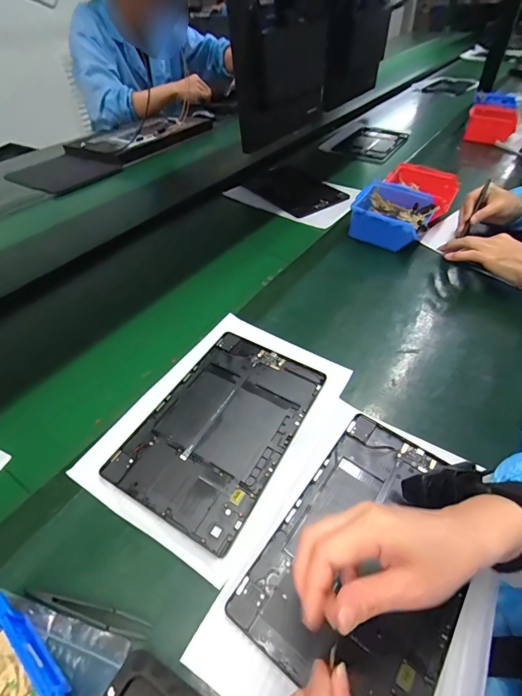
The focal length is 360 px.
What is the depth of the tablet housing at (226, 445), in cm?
41.4
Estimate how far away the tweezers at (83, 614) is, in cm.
29.0
